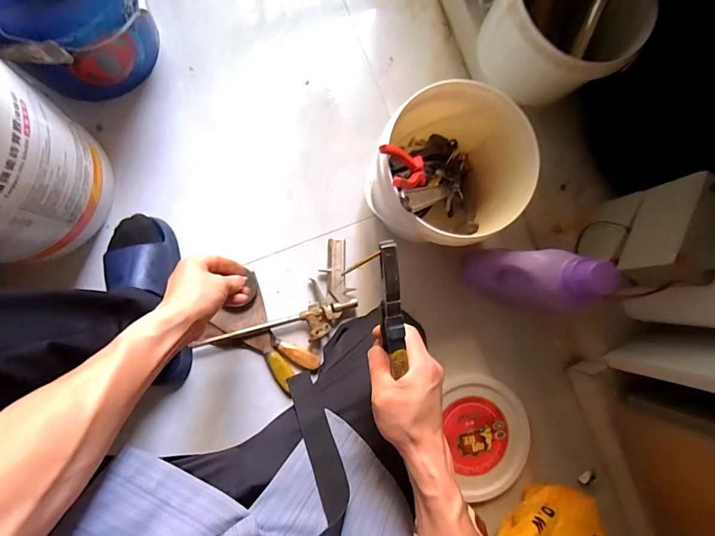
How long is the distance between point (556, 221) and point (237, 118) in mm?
619

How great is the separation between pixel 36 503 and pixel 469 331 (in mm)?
625

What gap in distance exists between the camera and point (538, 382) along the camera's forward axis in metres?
0.738

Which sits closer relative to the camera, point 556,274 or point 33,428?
point 33,428

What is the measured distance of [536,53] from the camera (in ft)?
1.852

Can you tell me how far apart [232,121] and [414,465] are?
65.7 cm

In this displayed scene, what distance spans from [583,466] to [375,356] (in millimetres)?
618

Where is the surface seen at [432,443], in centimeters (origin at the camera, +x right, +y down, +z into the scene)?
(7.1, 16.7, 36.4)

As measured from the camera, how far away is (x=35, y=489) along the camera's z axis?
0.837 ft

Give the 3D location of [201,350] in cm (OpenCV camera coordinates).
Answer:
(-27.6, 14.7, 67.9)

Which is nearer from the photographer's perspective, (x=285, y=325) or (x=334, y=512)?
(x=334, y=512)

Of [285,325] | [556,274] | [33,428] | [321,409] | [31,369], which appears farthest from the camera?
[285,325]

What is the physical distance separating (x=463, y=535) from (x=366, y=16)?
840 millimetres

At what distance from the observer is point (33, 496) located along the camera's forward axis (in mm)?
253

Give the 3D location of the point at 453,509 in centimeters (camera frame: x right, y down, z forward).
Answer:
(8.6, 21.6, 34.3)

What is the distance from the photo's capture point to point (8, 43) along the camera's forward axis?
19.15 inches

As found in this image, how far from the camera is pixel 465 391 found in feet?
2.423

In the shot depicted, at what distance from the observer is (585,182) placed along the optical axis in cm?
69.5

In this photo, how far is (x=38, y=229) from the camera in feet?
1.753

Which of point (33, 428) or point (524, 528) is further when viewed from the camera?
point (524, 528)

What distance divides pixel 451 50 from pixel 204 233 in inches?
23.68

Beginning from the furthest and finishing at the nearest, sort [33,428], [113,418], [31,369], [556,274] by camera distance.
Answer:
[556,274] > [31,369] > [113,418] > [33,428]

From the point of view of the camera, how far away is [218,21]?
0.728 meters
